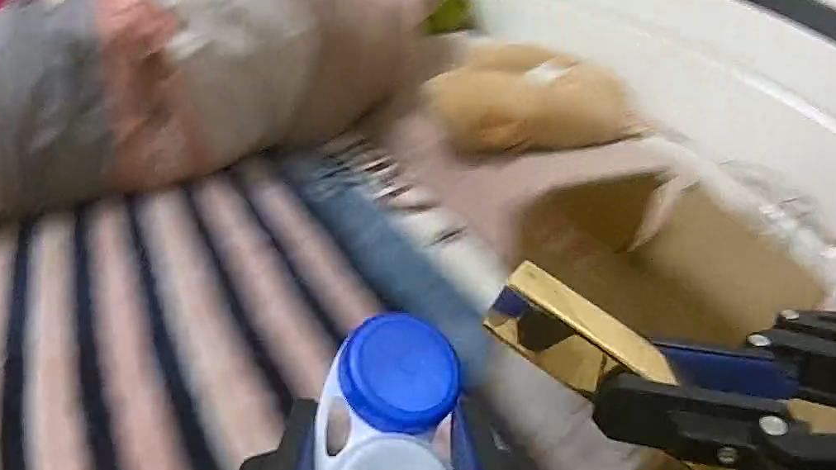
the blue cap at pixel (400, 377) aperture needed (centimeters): 3.0
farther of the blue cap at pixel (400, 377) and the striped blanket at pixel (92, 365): striped blanket
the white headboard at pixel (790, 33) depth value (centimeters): 50.7
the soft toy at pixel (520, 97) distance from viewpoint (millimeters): 563
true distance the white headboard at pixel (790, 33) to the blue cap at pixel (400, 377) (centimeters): 81.2
